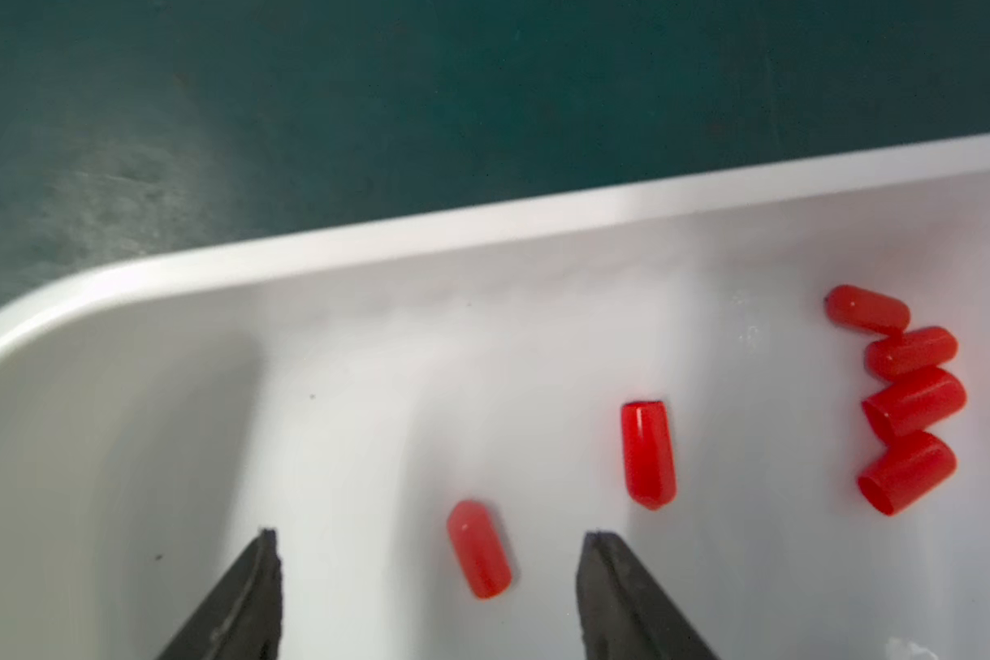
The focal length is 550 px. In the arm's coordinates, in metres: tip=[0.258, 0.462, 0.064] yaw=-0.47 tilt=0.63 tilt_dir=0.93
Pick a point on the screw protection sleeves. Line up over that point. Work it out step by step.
Screw protection sleeves: pixel (478, 550)
Going straight down, the gripper lands at: (396, 499)
Offset right in the picture ≈ 0.022 m
Offset up in the picture ≈ -0.011 m
Picture right, in the arm's axes = (cos(yaw), sin(yaw)) = (cos(-0.47), sin(-0.47)) = (0.892, -0.453)
Picture up, in the arm's axes = (-sin(yaw), cos(yaw)) = (0.453, 0.892)
Move = offset right · picture right + offset up · picture up = 0.022 · (0.892, -0.453) + (-0.011) · (0.453, 0.892) = (0.015, -0.020) m
Target = tip + move = (0.258, 0.462) + (0.015, -0.020) = (0.273, 0.442) m
Distance to move = √(0.015² + (-0.020)²) = 0.025 m
Lined up before the move (within 0.02 m)? 0.025 ≥ 0.02, so no
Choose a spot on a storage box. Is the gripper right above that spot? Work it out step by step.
Storage box: pixel (386, 242)
Going straight down, the gripper lands at: (396, 499)
Offset right in the picture ≈ -0.007 m
Offset up in the picture ≈ 0.052 m
Picture right, in the arm's axes = (cos(yaw), sin(yaw)) = (cos(-0.47), sin(-0.47)) = (0.892, -0.453)
Picture up, in the arm's axes = (-sin(yaw), cos(yaw)) = (0.453, 0.892)
Move = offset right · picture right + offset up · picture up = -0.007 · (0.892, -0.453) + 0.052 · (0.453, 0.892) = (0.017, 0.050) m
Target = tip + move = (0.258, 0.462) + (0.017, 0.050) = (0.275, 0.512) m
Distance to move = √(0.017² + 0.050²) = 0.053 m
Lined up (within 0.02 m)? 0.053 ≥ 0.02, so no
